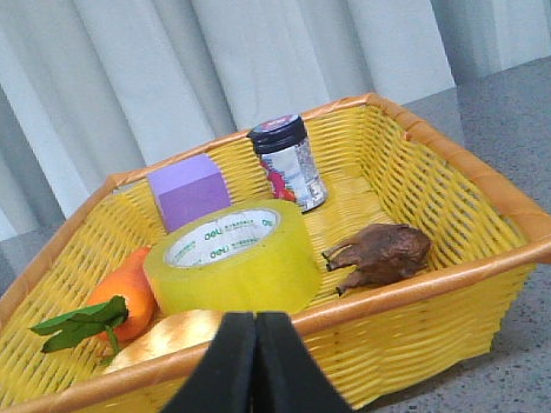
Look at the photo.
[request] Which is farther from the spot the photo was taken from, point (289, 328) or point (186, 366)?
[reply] point (186, 366)
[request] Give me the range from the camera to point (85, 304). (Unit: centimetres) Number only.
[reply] 39.3
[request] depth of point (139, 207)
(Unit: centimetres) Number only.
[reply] 55.5
